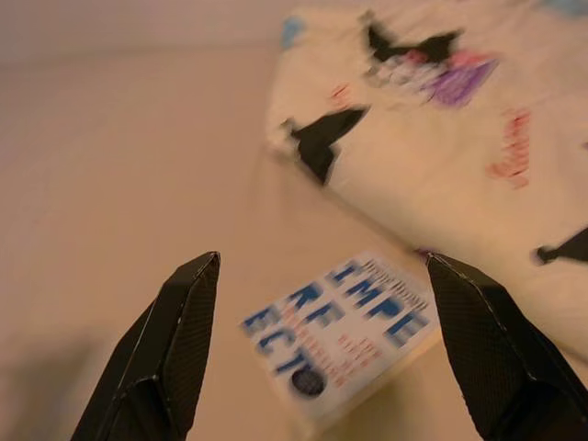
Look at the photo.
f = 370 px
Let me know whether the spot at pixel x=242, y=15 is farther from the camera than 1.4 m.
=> No.
